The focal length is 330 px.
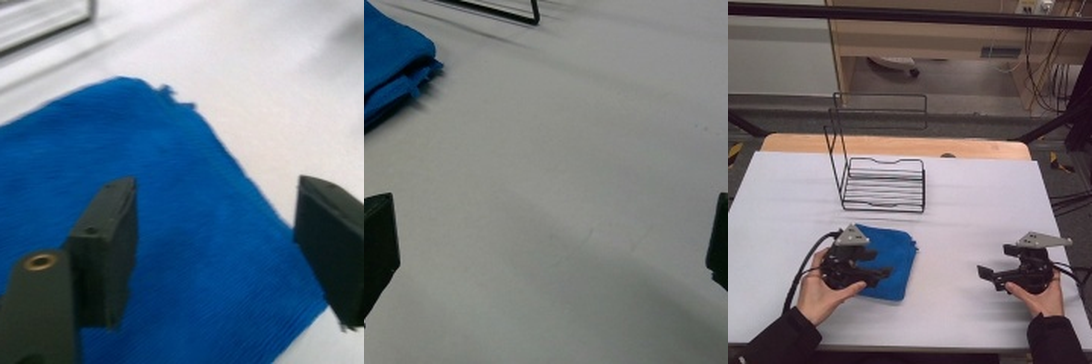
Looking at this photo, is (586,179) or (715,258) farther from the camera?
(586,179)

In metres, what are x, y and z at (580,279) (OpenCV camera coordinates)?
(0.014, 0.040, 0.135)

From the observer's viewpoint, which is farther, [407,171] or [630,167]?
[407,171]

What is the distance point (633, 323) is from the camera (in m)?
0.123

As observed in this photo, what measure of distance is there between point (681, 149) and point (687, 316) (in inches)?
3.10

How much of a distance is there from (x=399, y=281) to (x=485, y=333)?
0.162 ft

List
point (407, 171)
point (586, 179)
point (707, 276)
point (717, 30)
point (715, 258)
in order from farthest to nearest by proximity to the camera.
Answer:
point (717, 30) → point (407, 171) → point (586, 179) → point (707, 276) → point (715, 258)

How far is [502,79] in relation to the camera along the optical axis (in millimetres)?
222

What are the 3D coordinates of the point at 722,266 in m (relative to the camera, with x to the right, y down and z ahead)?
(0.046, 0.022, 0.089)

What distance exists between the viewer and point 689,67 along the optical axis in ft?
0.650

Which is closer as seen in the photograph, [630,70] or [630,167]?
[630,167]

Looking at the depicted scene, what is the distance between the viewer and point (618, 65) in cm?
21.0

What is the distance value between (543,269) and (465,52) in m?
0.187

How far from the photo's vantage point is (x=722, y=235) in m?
0.087

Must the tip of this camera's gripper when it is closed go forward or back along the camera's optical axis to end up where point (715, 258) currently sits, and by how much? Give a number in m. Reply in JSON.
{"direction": "back", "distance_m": 0.022}

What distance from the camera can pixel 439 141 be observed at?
197mm

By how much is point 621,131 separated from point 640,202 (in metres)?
0.045

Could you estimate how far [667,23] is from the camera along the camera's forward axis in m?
0.227

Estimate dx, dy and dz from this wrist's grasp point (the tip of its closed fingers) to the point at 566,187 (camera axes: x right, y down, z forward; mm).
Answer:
(10, -4, 50)

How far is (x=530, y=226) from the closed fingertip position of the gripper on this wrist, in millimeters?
43

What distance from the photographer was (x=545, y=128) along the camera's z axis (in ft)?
0.619

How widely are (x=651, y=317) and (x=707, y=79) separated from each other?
136mm

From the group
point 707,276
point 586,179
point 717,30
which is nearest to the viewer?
point 707,276

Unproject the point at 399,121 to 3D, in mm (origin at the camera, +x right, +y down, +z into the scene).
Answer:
(-99, -40, 215)

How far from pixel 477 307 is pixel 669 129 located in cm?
12.7

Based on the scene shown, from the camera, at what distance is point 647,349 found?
0.117 metres

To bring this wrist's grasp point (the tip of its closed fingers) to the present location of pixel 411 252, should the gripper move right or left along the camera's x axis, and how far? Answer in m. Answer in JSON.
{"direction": "left", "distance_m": 0.065}
